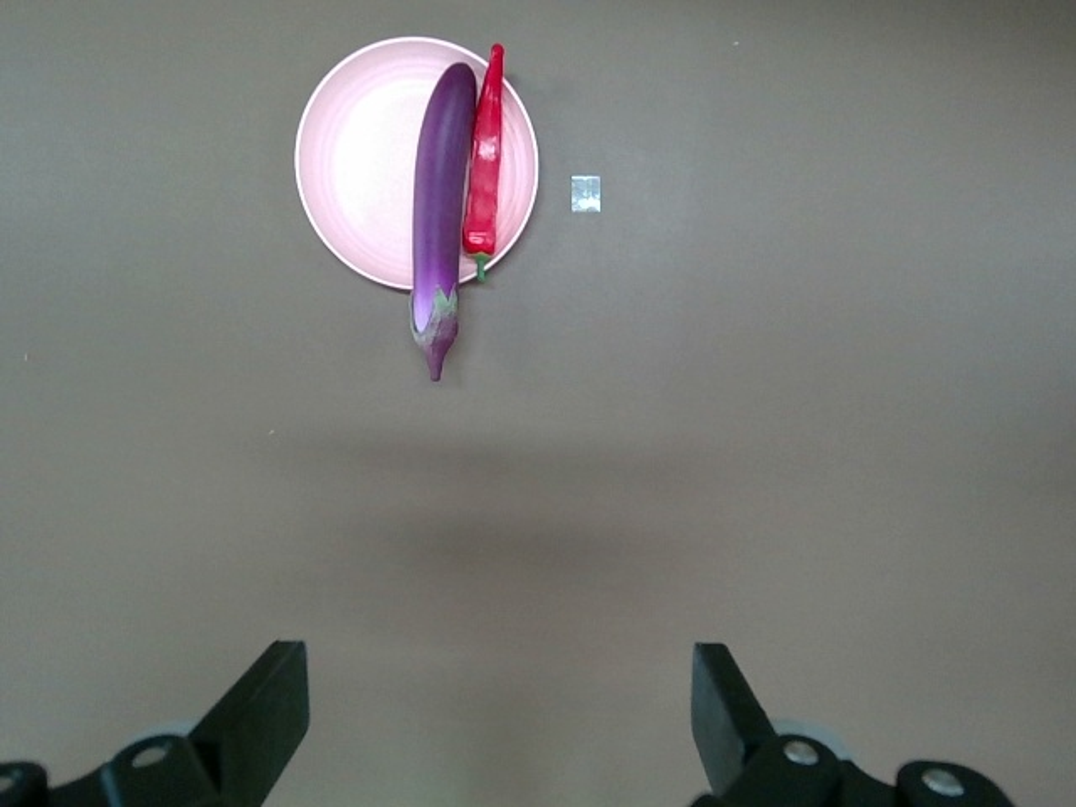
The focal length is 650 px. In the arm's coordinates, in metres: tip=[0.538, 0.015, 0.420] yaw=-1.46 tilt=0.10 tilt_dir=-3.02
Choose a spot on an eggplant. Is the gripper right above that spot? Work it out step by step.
Eggplant: pixel (446, 130)
Where the gripper would land: (531, 392)
Offset right in the image ≈ -0.061 m
Offset up in the image ≈ 0.210 m
Image right, in the arm's axes = (cos(yaw), sin(yaw)) = (cos(-1.46), sin(-1.46)) = (0.111, -0.994)
Image up, in the arm's axes = (-sin(yaw), cos(yaw)) = (0.994, 0.111)
Move = offset right · image right + offset up · image up = -0.061 · (0.111, -0.994) + 0.210 · (0.994, 0.111) = (0.202, 0.084) m
Goal = tip + move = (0.538, 0.015) + (0.202, 0.084) = (0.740, 0.099) m
Length of the move = √(0.202² + 0.084²) = 0.219 m
Lined up (within 0.02 m)? 0.219 ≥ 0.02, so no
